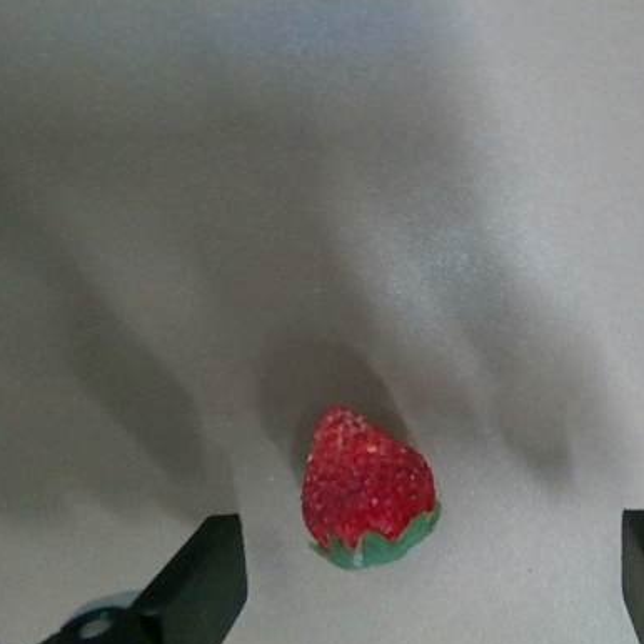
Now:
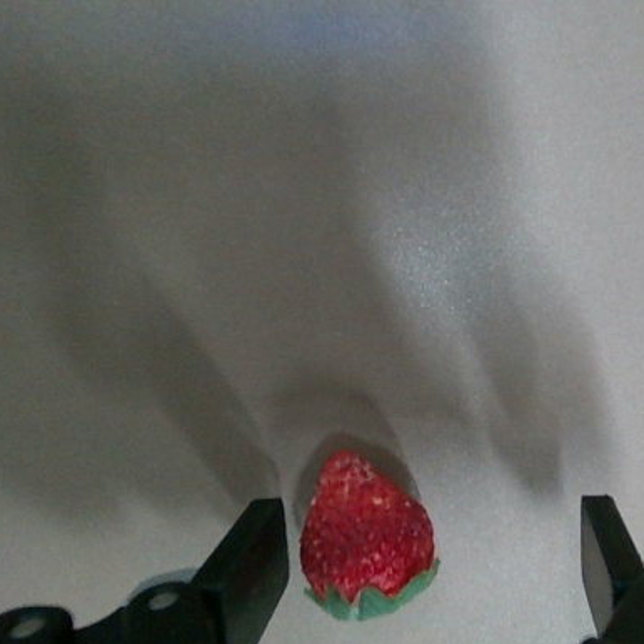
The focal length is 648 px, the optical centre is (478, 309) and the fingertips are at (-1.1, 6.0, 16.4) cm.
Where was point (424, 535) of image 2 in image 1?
[423, 479]
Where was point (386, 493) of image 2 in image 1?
[380, 441]
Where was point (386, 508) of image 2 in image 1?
[380, 454]
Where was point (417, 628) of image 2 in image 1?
[431, 578]
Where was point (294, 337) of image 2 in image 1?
[274, 304]
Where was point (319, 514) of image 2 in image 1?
[316, 468]
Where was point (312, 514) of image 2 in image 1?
[310, 469]
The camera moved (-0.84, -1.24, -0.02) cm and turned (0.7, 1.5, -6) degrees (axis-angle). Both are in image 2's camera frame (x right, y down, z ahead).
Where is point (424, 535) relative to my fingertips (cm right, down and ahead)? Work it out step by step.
In image 1: (423, 479)
Lens distortion: small
With the camera's turn undone = (423, 479) rotated by (-0.7, -1.5, 6) degrees = (388, 480)
Parallax in y = 480 - 535 = -55 px
Pixels from centre = 480 - 309 = 171 px
Depth = (focal length * move down - pixels from centre * move ahead) / parallax = (648 * (-1.24) - 171 * (-0.02)) / (-55) = (-803.52 - (-3.42)) / (-55) = -800.1 / (-55) = 14.5 cm
Right of the camera = (x - centre x) * depth / focal length = (424 - 478) * 14.5 / 648 = -1.2 cm
Down from the camera = (y - centre y) * depth / focal length = (535 - 309) * 14.5 / 648 = 5.1 cm
From the fingertips = (right, down, depth) - fingertips = (-1.2, 5.1, 14.5) - (-1.1, 6.0, 16.4) = (-0.1, -0.9, -1.9) cm
Between the fingers? maybe
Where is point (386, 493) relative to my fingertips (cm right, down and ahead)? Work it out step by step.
In image 1: (380, 441)
Lens distortion: small
With the camera's turn undone = (380, 441) rotated by (-0.7, -1.5, 6) degrees = (349, 438)
Parallax in y = 438 - 493 = -55 px
Pixels from centre = 438 - 309 = 129 px
Depth = (focal length * move down - pixels from centre * move ahead) / parallax = (648 * (-1.24) - 129 * (-0.02)) / (-55) = (-803.52 - (-2.58)) / (-55) = -800.94 / (-55) = 14.6 cm
Right of the camera = (x - centre x) * depth / focal length = (386 - 478) * 14.6 / 648 = -2.1 cm
Down from the camera = (y - centre y) * depth / focal length = (493 - 309) * 14.6 / 648 = 4.1 cm
From the fingertips = (right, down, depth) - fingertips = (-2.1, 4.1, 14.6) - (-1.1, 6.0, 16.4) = (-1.0, -1.9, -1.8) cm
Between the fingers? no
